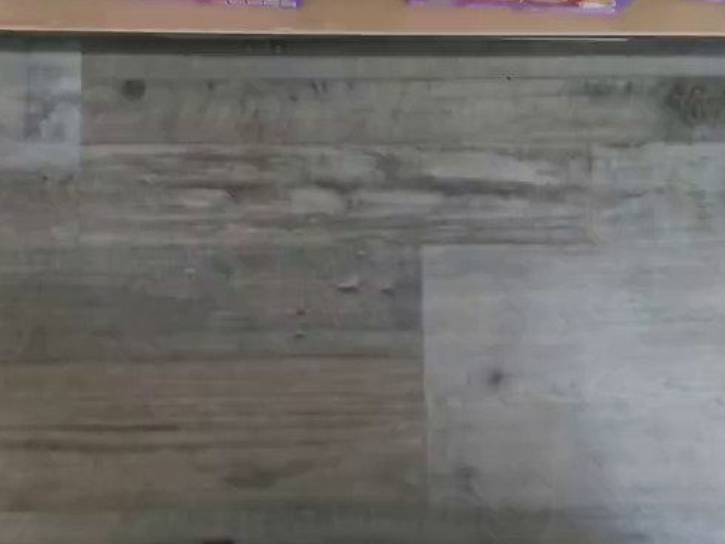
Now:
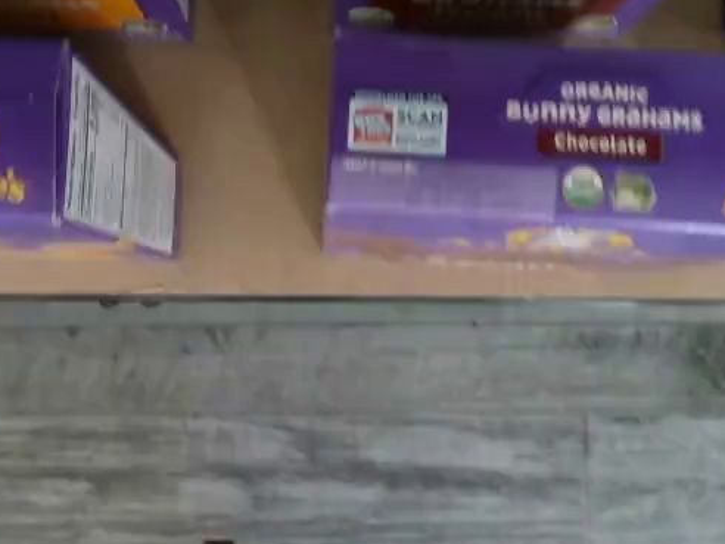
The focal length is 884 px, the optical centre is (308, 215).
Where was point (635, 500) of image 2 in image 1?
[625, 202]
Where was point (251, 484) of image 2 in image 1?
[344, 193]
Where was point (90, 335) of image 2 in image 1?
[224, 87]
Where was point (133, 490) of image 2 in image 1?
[258, 197]
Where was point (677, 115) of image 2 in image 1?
out of view
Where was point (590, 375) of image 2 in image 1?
[593, 114]
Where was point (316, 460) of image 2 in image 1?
[391, 176]
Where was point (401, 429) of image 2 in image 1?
[454, 154]
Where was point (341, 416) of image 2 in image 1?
[409, 145]
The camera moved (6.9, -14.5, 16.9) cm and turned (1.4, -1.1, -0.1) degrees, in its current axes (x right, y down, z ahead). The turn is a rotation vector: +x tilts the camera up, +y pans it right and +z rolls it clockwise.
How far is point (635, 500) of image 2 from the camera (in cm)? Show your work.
Match in image 1: (625, 202)
Lens distortion: small
With the camera's turn undone = (625, 202) rotated by (-1.4, 1.1, 0.1) degrees = (644, 224)
Disparity in y = 224 - 500 = -276 px
Pixels from centre = 224 - 215 = 9 px
Depth = (focal length * move down - pixels from centre * move ahead) / disparity = (884 * (-14.5) - 9 * 16.9) / (-276) = (-12818 - 152.1) / (-276) = -12970.1 / (-276) = 47.0 cm
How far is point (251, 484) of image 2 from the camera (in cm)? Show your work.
Match in image 1: (344, 193)
Lens distortion: small
With the camera's turn undone = (344, 193) rotated by (-1.4, 1.1, 0.1) degrees = (361, 215)
Disparity in y = 215 - 484 = -269 px
Pixels from centre = 215 - 215 = 0 px
Depth = (focal length * move down - pixels from centre * move ahead) / disparity = (884 * (-14.5) - 0 * 16.9) / (-269) = (-12818 - 0) / (-269) = -12818 / (-269) = 47.7 cm
